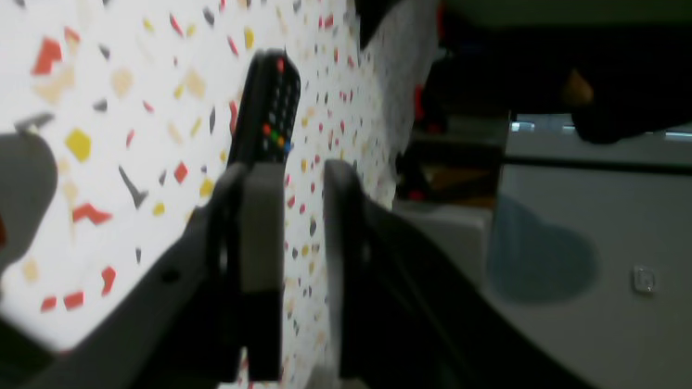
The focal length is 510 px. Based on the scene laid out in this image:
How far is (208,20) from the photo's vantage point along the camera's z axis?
0.268m

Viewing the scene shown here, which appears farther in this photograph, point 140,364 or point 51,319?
point 51,319

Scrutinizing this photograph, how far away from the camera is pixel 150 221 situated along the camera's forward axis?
239 mm

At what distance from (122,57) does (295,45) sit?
0.176 m

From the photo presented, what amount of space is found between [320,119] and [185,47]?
0.634 feet

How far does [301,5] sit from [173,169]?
0.598 ft

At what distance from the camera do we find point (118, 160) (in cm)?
21.5

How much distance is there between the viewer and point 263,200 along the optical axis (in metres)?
0.090

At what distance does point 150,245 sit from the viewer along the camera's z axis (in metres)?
0.241

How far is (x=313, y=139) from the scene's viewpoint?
42.7cm

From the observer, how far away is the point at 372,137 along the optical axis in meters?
0.586

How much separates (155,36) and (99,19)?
34mm

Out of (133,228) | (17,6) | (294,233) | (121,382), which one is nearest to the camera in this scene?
(121,382)

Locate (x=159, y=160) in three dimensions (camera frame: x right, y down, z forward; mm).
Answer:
(-91, -16, 240)

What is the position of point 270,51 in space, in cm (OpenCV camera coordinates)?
(-4.8, -8.9, 31.8)

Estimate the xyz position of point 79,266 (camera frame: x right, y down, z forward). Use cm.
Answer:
(-11.1, 3.0, 20.0)

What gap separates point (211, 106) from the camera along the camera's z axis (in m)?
0.278

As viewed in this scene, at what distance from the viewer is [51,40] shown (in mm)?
177

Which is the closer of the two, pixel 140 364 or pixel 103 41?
pixel 140 364

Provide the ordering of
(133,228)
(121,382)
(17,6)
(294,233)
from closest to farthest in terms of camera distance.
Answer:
(121,382) < (17,6) < (133,228) < (294,233)

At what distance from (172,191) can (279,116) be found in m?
0.094

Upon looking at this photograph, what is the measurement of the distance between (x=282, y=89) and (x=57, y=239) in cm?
17.1

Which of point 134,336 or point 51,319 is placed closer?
point 134,336
